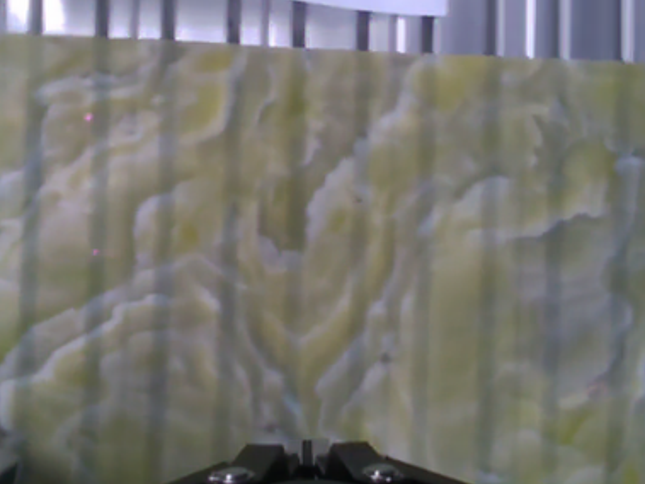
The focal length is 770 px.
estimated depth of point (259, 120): 47.4 cm
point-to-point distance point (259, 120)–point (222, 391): 16.7 cm
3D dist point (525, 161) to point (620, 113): 6.6 cm
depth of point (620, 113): 47.9 cm
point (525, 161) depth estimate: 47.7 cm
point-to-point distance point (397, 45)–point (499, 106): 7.4 cm
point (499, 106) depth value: 47.7 cm
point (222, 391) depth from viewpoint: 46.9 cm
